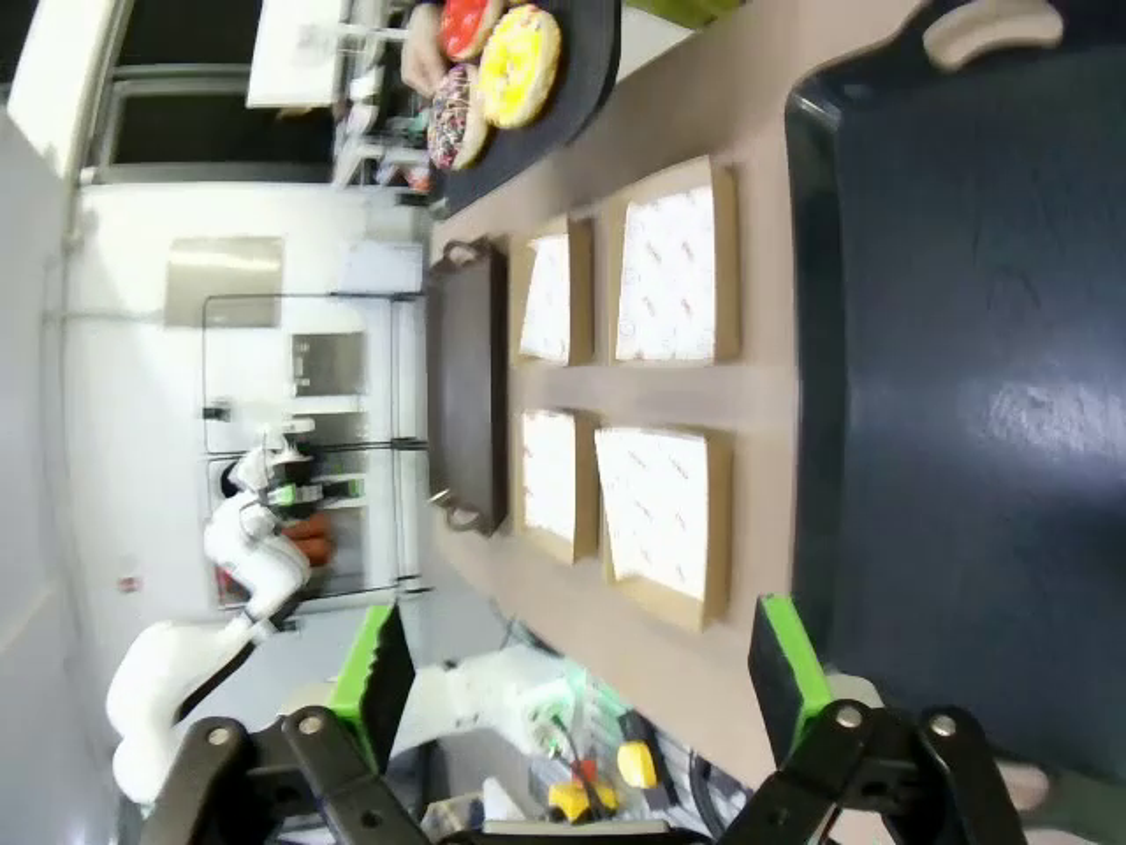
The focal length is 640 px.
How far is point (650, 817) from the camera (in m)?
0.793
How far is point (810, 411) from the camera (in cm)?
35.2
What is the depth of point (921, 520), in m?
0.307
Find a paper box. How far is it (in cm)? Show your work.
Location: (662, 476)
Edge pixels: (663, 430), (663, 618)
Size in pixels = 618 − 430 = 188 px
Actual size ≈ 15.2 cm
Distance = focal length × actual size ÷ size in pixels = 640 × 15.2 ÷ 188 = 51.7 cm
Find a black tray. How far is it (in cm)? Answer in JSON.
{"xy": [959, 198], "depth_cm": 27.0}
